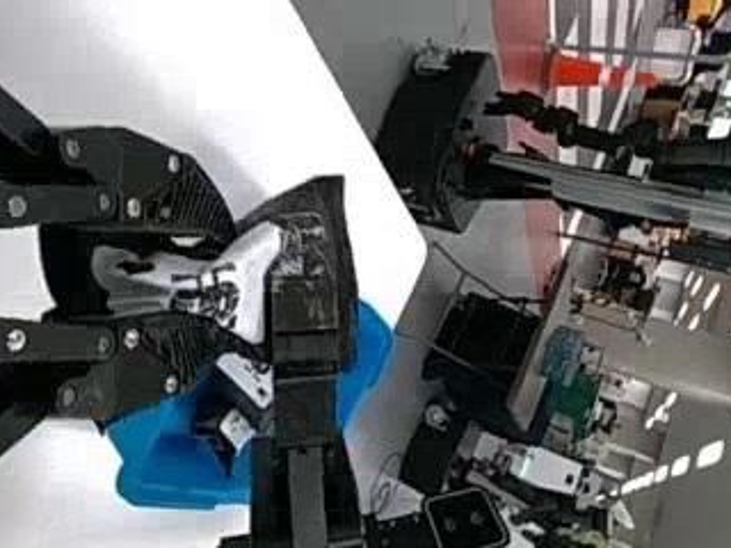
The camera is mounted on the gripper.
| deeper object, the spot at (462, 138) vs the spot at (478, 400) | The spot at (478, 400). |
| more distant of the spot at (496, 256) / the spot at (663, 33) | The spot at (663, 33). |
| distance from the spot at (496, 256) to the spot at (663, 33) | 19.0 feet. |
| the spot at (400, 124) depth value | 6.2 feet. |
